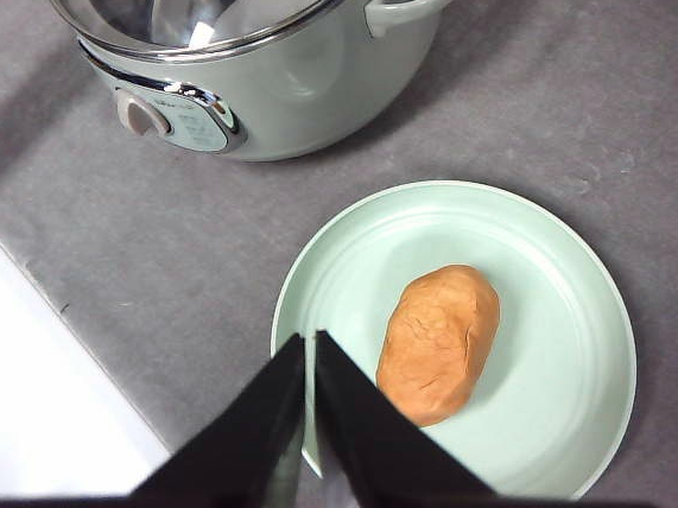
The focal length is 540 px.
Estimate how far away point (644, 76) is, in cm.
35.6
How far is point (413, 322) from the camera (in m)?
0.283
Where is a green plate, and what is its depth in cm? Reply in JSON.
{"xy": [559, 258], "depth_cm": 31.6}
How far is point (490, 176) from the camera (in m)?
0.359
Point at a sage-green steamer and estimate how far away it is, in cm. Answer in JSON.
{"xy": [274, 68], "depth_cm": 28.8}
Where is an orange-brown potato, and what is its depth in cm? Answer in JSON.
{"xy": [437, 341], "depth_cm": 27.6}
